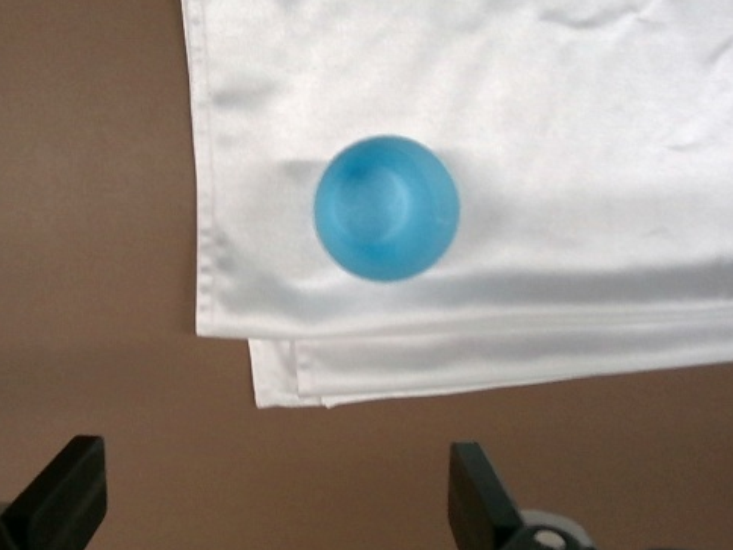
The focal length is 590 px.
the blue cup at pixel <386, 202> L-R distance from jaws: Right: 54 mm.
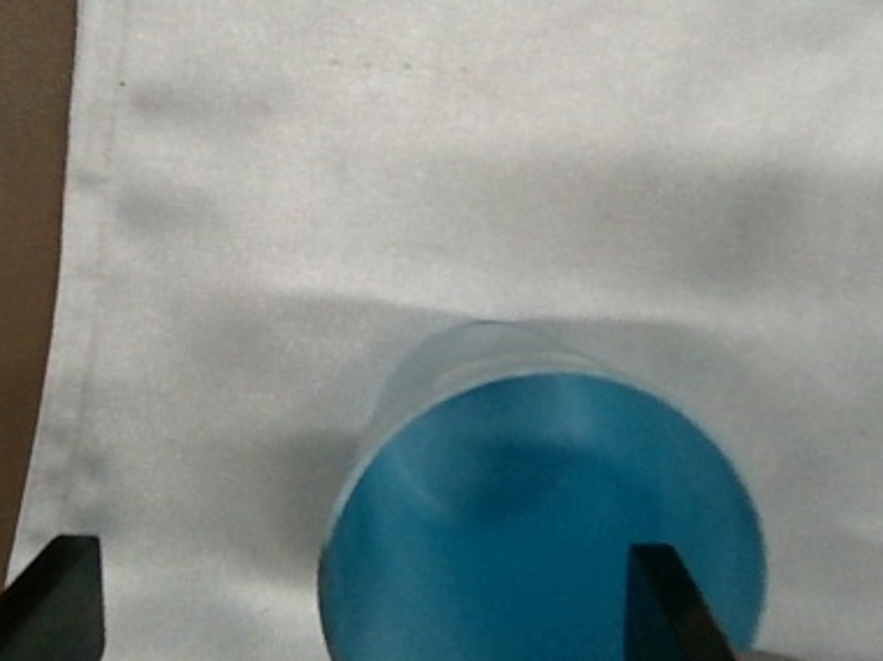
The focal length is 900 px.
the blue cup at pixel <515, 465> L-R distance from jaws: Right: 34 mm.
